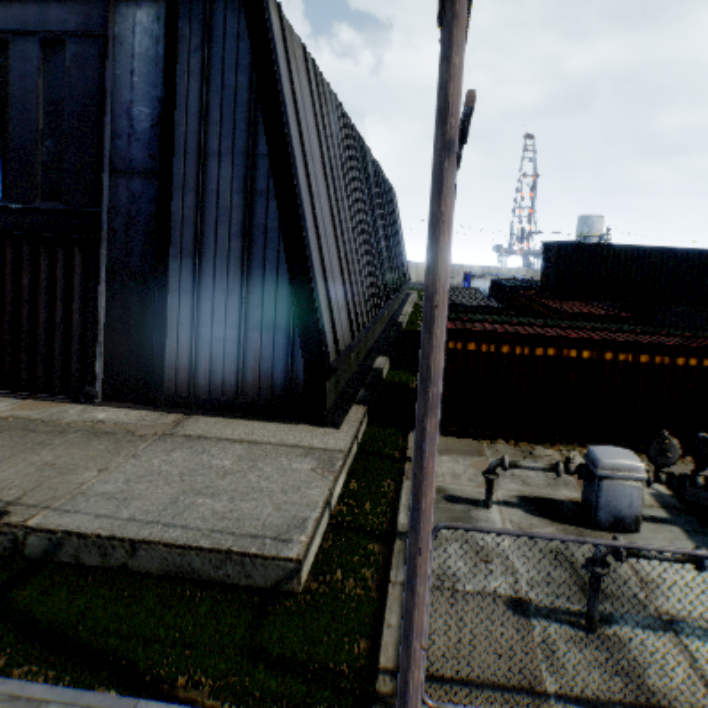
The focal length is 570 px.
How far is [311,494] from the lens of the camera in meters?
10.8

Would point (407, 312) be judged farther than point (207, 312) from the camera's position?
Yes

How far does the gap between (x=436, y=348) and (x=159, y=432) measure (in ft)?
33.5

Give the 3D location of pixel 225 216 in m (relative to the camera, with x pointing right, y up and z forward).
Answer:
(-3.28, 3.56, 14.32)

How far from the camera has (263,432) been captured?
13973 mm

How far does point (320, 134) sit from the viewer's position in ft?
57.3

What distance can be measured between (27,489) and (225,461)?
3.48m

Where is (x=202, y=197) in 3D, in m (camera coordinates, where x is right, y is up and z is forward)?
(-3.89, 4.07, 14.30)

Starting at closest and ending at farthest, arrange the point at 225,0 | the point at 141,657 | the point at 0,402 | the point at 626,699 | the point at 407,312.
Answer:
1. the point at 626,699
2. the point at 141,657
3. the point at 225,0
4. the point at 0,402
5. the point at 407,312

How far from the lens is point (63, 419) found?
14.1 m

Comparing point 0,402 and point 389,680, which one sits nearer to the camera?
point 389,680

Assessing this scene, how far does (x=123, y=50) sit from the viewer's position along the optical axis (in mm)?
13878

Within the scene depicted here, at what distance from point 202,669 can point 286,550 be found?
190 cm

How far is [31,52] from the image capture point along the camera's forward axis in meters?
14.1

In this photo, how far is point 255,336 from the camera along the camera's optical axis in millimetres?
14764

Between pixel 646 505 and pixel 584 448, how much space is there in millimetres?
3261

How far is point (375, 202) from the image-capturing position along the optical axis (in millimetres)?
33019

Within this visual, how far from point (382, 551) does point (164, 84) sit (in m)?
11.9

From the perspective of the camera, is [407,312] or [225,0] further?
[407,312]

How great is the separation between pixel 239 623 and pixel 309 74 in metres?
15.3

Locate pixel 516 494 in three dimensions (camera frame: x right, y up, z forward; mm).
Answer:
(3437, -2895, 12466)

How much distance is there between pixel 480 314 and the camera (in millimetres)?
20223

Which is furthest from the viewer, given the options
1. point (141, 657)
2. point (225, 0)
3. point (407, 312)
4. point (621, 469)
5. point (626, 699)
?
point (407, 312)
